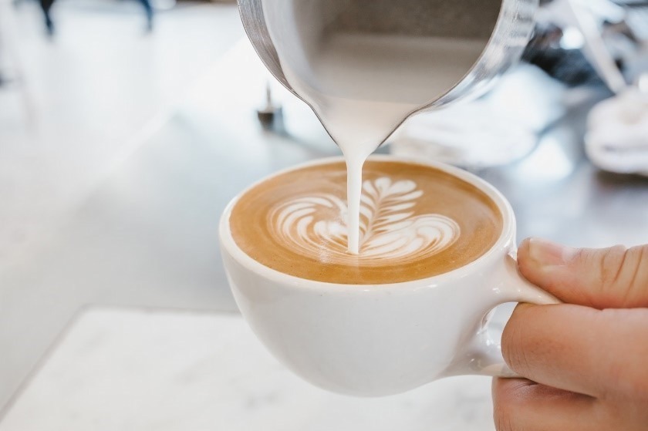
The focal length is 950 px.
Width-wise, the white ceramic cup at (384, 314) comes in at 107 mm.
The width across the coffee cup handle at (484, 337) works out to 26 mm.
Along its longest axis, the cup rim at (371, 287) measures 107 mm.
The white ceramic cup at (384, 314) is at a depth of 318 mm.
